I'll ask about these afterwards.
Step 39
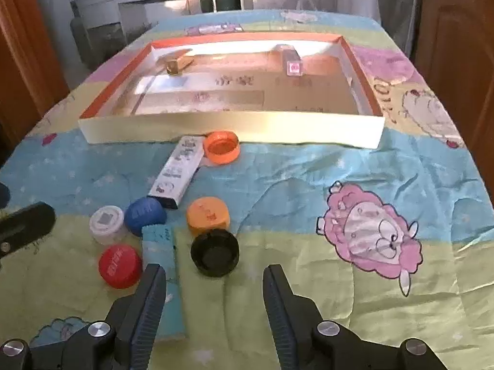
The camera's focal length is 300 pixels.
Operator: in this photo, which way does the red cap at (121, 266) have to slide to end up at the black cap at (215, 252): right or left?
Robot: Right.
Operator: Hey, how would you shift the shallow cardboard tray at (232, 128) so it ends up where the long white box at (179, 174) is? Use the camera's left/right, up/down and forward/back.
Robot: Left by 1.7 inches, then down by 1.7 inches, then back by 0.9 inches.
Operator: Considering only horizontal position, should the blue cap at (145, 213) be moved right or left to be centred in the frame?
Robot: Right.
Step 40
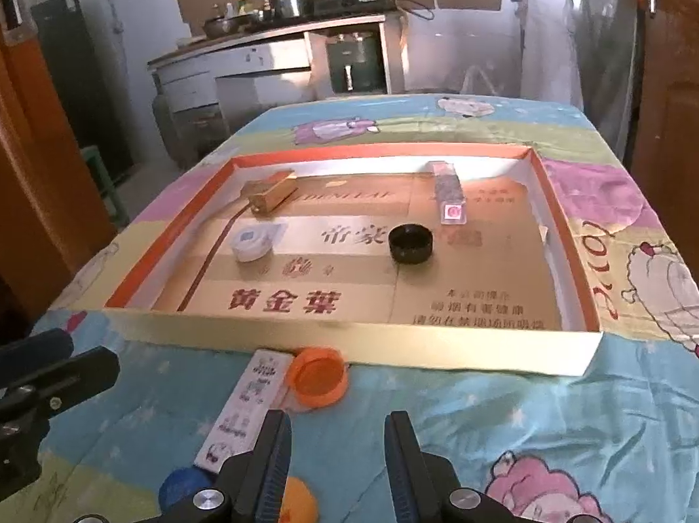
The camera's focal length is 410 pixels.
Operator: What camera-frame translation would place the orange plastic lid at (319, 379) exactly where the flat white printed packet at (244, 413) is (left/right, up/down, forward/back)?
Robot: Left by 1.5 inches, then down by 0.7 inches, then back by 0.4 inches.
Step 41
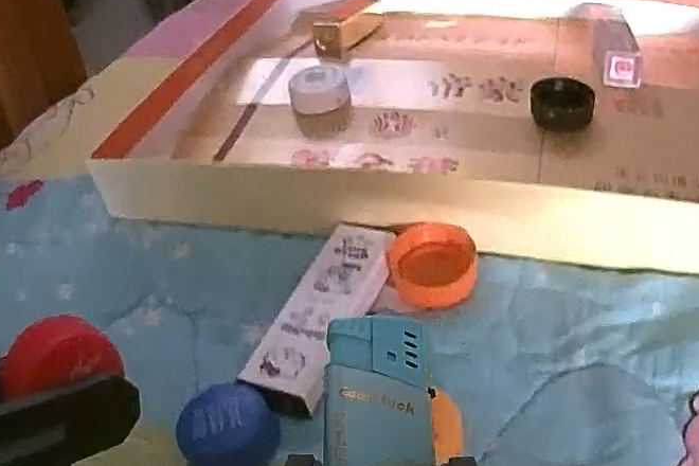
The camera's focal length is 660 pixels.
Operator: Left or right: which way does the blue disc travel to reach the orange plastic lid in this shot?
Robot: Right.
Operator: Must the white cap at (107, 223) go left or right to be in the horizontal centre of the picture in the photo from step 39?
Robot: Right.
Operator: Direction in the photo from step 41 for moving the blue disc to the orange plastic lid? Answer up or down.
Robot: Up.
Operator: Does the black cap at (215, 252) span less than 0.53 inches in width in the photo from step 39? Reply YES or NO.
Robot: NO.
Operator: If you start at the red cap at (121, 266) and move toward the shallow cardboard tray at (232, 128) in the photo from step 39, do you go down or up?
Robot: Up.
